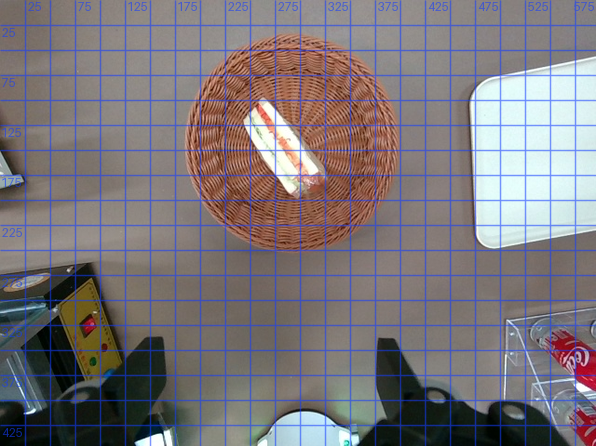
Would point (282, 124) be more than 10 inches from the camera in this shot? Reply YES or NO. YES
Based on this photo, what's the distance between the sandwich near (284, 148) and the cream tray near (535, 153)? 15.5 inches
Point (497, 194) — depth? 22.4 inches
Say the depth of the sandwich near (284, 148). 17.8 inches
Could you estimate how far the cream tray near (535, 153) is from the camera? 21.7 inches
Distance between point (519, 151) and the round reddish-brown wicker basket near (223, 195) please 17.9 inches
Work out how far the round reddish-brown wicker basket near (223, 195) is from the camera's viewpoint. 21.2 inches
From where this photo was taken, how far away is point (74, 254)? 23.6 inches
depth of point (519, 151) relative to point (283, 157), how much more 4.0 inches
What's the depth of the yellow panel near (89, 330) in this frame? 22.3 inches
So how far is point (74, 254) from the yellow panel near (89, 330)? 5.1 inches
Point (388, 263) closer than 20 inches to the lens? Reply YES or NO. NO
